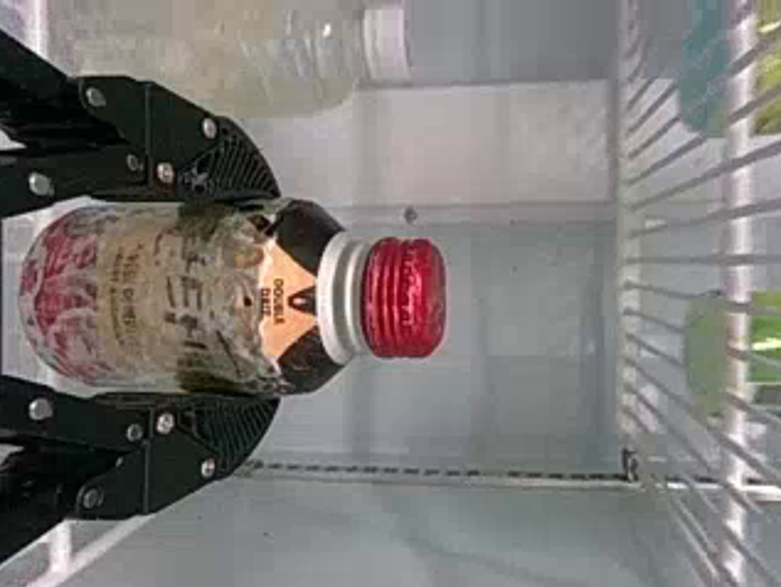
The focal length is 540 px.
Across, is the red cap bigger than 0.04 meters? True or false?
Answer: false
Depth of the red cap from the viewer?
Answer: approx. 0.160 meters
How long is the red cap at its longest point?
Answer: approx. 0.036 meters
